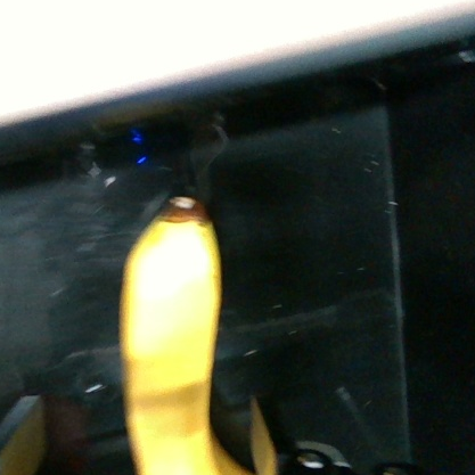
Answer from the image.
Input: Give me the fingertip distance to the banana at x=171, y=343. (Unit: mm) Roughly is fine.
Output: 27 mm
